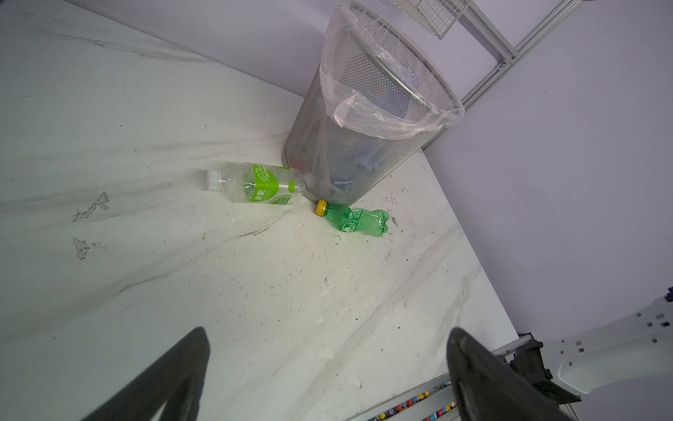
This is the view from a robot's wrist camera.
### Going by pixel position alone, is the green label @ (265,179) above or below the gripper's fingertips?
Above.

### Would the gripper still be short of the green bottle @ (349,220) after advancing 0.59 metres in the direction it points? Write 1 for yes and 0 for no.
0

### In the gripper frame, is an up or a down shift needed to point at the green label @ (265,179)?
Down.

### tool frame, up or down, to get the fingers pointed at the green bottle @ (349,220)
Down.

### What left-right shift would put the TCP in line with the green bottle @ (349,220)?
Right: 0.043 metres.

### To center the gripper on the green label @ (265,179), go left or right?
Left.

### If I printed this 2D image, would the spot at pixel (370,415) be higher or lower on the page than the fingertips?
Lower.

